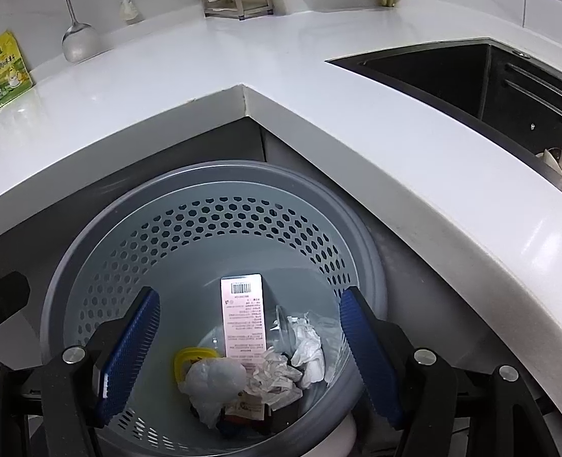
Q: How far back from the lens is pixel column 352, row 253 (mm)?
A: 223 mm or so.
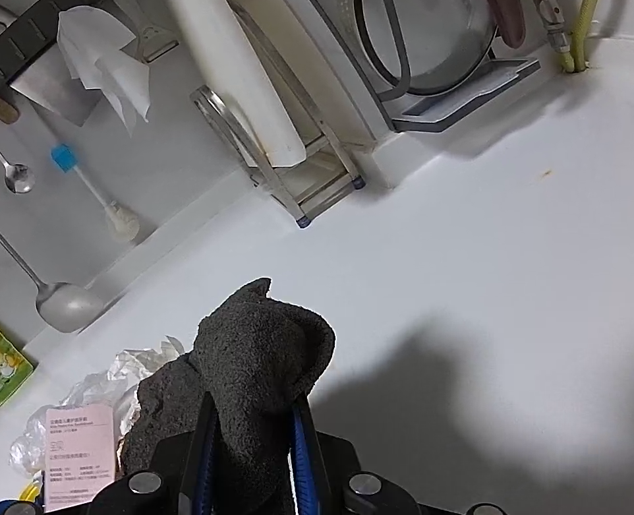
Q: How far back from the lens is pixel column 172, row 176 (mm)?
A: 561 mm or so.
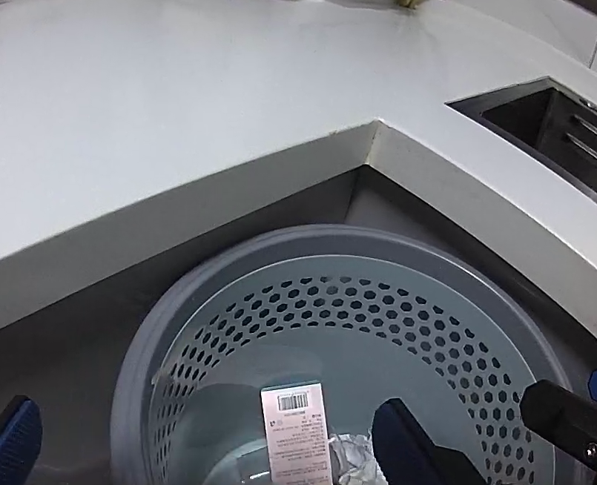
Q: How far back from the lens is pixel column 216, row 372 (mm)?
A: 309 mm or so.
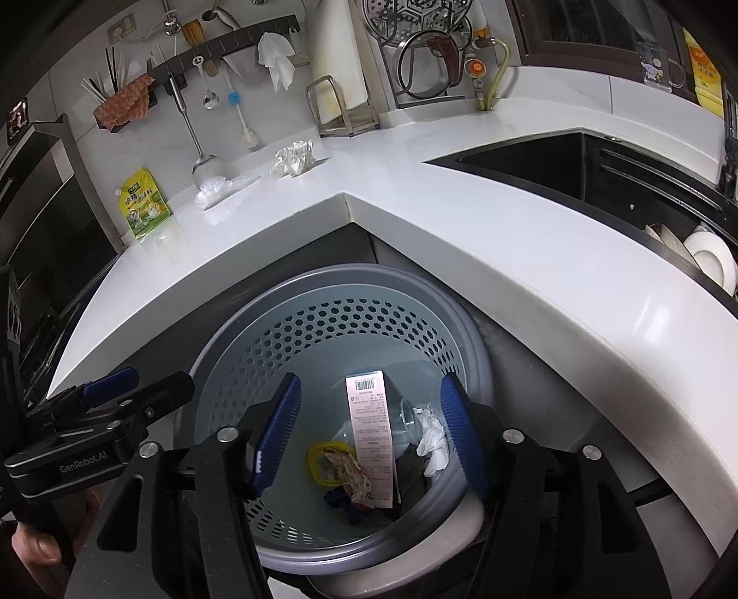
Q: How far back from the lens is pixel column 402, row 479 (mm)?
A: 316 mm or so.
